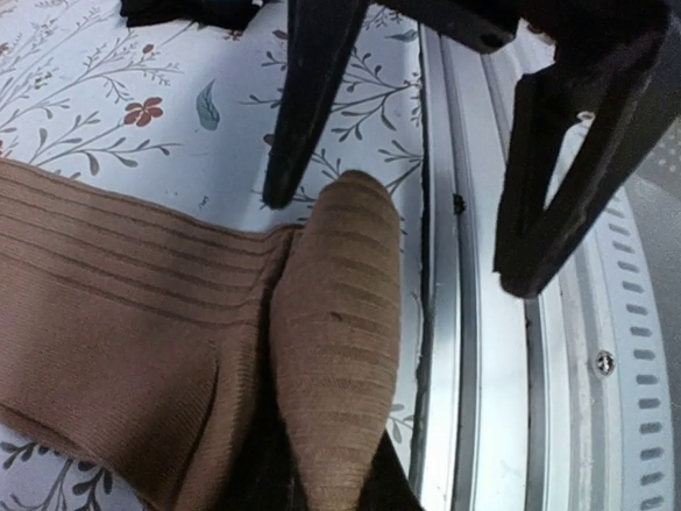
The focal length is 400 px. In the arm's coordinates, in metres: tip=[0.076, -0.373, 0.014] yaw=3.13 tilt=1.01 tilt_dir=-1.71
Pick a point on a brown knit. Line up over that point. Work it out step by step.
Brown knit: pixel (122, 333)
Where the gripper would land: (331, 427)
Gap right in the picture ≈ -0.058 m
Gap up in the picture ≈ 0.020 m
Picture right, in the arm's axes = (cos(yaw), sin(yaw)) = (cos(3.13), sin(3.13)) = (-1.000, 0.012)
Picture up, in the arm's axes = (-sin(yaw), cos(yaw)) = (-0.012, -1.000)
Move = gap right × picture right + gap up × picture up = -0.058 × (-1.000, 0.012) + 0.020 × (-0.012, -1.000) = (0.058, -0.021) m
New position = tip + move = (0.076, -0.373) + (0.058, -0.021) = (0.134, -0.394) m
Distance to move = √(0.058² + (-0.021)²) = 0.062 m
Lined up to begin with (within 0.02 m)? 0.062 ≥ 0.02, so no
